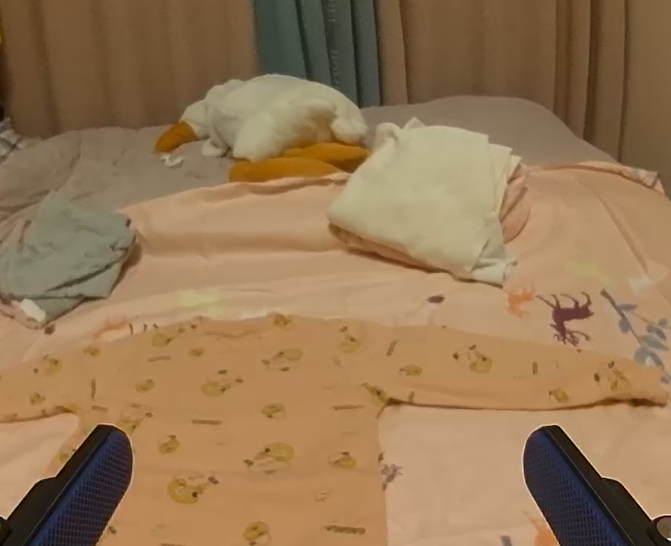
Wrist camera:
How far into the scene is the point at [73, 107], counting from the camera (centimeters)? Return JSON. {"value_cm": 147.9}
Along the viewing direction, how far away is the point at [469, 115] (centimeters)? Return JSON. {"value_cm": 126.9}
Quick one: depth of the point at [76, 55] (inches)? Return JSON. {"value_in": 54.7}
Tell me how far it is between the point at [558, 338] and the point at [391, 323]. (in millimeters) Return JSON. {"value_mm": 226}
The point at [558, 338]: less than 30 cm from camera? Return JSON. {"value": false}
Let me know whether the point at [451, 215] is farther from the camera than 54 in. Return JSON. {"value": false}
